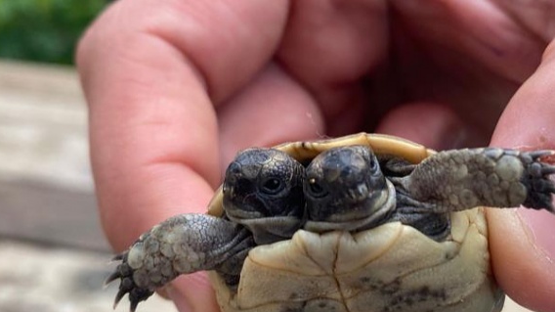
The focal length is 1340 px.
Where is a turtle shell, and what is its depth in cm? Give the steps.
Position in the image: (364, 292)
Edges: (221, 304), (493, 281)
Apparent span = √((493 − 221)² + (304 − 281)²) = 273 px
Real span ≈ 3.6 cm
Distance from the camera = focal length × real span ÷ apparent span = 1340 × 3.6 ÷ 273 = 17.7 cm
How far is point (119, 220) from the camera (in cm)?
21.0
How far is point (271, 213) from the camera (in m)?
0.178
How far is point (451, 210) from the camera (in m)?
0.178
